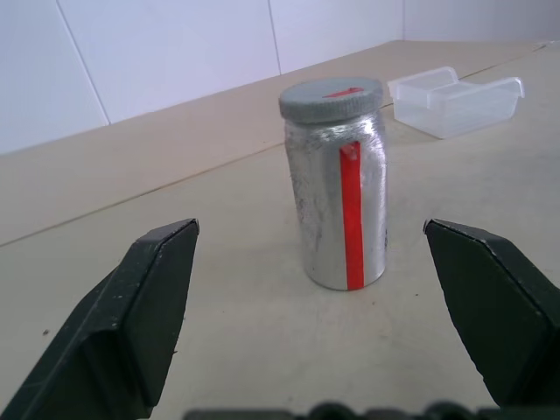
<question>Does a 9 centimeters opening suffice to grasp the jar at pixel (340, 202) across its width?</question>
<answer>yes</answer>
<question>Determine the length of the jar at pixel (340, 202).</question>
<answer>My estimate is 11.1 centimeters.</answer>
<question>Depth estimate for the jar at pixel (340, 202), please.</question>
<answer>The jar at pixel (340, 202) sits about 16.4 centimeters away.</answer>
